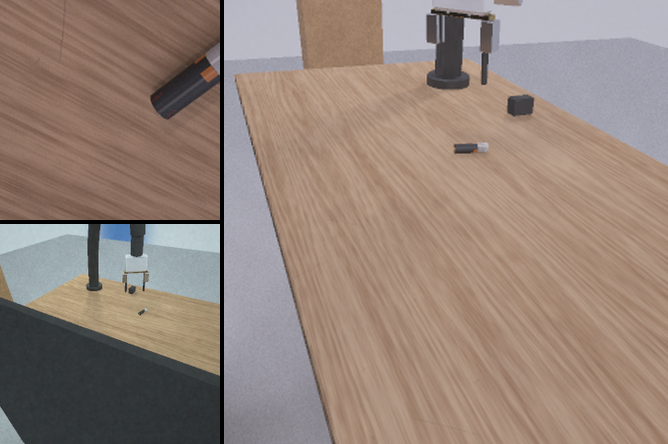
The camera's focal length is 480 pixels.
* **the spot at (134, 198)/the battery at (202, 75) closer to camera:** the battery at (202, 75)
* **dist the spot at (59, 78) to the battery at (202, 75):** 3 inches
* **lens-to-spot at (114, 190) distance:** 11 inches
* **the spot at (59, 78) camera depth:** 9 inches
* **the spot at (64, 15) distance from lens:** 8 inches
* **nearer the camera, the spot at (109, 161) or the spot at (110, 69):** the spot at (110, 69)
